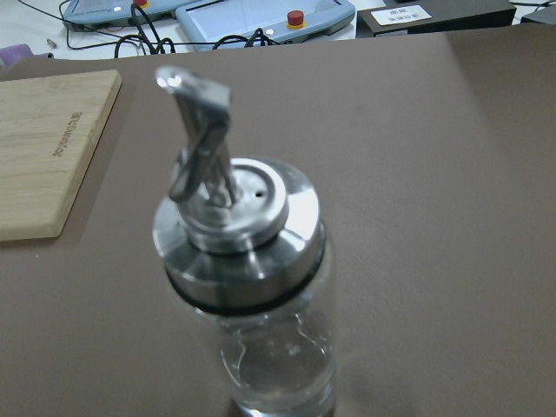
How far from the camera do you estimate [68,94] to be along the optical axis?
44.9 centimetres

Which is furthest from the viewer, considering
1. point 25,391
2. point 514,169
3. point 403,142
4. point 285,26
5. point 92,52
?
point 92,52

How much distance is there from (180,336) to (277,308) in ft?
0.55

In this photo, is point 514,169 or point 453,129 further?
point 453,129

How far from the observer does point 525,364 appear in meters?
0.24

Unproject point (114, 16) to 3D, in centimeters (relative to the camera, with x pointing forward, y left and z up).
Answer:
(81.0, 33.3, 38.5)

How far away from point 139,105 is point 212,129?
0.40 m

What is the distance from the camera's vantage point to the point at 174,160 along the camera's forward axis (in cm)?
38.6

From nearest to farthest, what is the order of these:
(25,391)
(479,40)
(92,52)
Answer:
(25,391) < (479,40) < (92,52)

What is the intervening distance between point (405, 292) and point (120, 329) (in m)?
0.20

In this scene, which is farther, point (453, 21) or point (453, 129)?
point (453, 21)

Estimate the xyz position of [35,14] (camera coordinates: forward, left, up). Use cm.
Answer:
(92.0, 56.2, 44.5)

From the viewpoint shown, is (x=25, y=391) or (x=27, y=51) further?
(x=27, y=51)

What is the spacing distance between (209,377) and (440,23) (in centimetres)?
58.8

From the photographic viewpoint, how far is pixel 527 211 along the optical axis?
1.024 feet

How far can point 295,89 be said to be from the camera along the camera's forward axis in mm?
448

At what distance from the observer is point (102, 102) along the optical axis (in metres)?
0.43

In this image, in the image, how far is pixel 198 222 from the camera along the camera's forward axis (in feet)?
0.37

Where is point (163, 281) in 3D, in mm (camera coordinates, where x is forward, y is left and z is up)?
(298, 86, -55)

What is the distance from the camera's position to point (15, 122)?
16.63 inches

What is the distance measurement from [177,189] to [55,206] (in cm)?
27.9

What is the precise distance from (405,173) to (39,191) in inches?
12.54

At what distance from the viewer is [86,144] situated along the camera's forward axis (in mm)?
389
